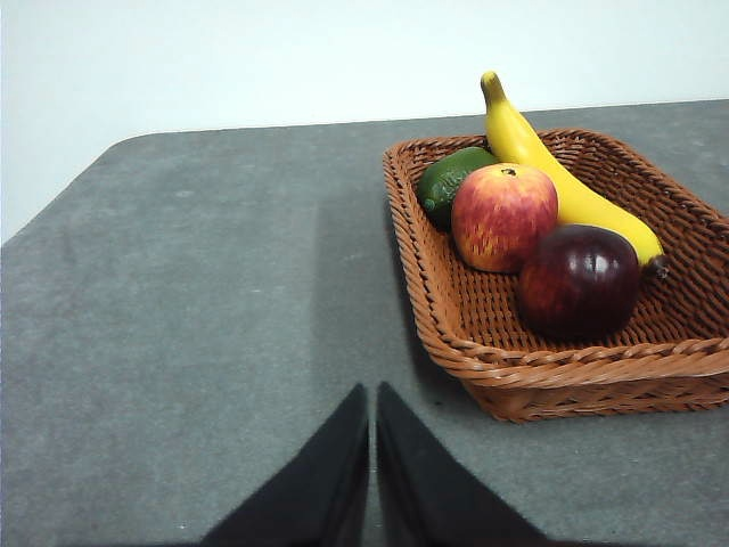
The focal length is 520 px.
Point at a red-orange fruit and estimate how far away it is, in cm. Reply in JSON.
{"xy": [504, 215], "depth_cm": 32.3}
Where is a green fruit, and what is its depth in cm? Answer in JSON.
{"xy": [450, 180], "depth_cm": 38.6}
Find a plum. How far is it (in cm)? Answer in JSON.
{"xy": [578, 278], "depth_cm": 26.7}
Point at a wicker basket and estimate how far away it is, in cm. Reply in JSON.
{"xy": [547, 376], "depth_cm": 20.8}
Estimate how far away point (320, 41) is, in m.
0.65
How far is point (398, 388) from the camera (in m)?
0.28
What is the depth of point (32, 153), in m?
0.69
